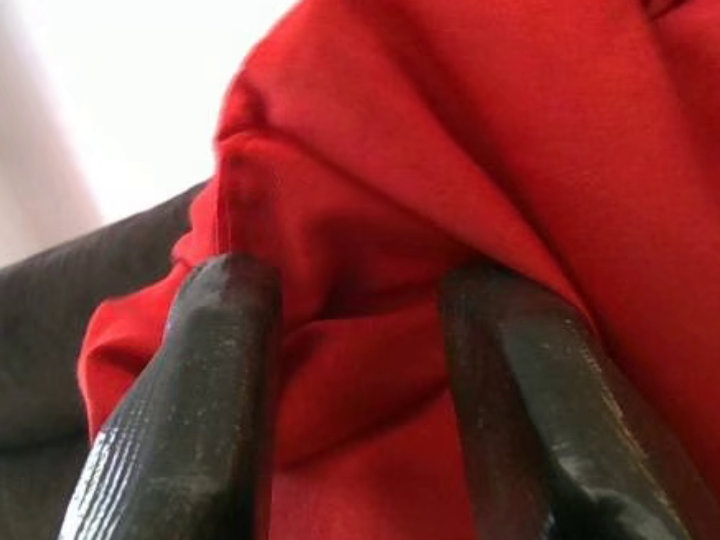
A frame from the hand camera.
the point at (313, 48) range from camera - 9.2 cm
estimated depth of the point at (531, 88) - 8.9 cm
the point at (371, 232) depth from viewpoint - 9.7 cm
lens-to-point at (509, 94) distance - 8.9 cm
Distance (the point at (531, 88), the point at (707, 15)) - 4.2 cm
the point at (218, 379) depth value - 6.4 cm
